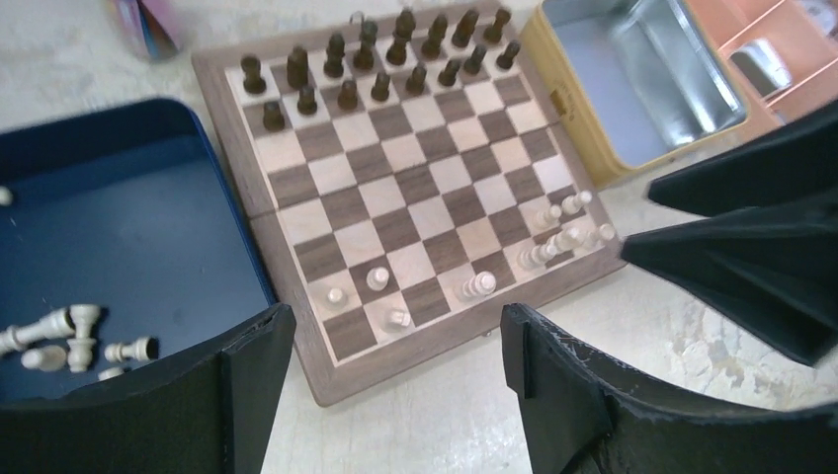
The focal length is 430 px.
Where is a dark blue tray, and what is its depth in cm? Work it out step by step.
Pixel: (126, 237)
Endpoints: (51, 123), (133, 339)
Apparent span = sqrt((133 - 51)^2 + (339 - 123)^2) = 231 px
Actual span: about 14.8 cm
Distance from the camera = focal length * actual span / apparent span = 430 * 14.8 / 231 = 27.5 cm
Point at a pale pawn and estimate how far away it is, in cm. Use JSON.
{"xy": [534, 257], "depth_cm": 33.0}
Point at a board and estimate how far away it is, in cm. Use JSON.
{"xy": [402, 185], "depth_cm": 34.1}
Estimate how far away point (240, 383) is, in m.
0.102
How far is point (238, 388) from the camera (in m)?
0.101
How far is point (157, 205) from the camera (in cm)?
31.4
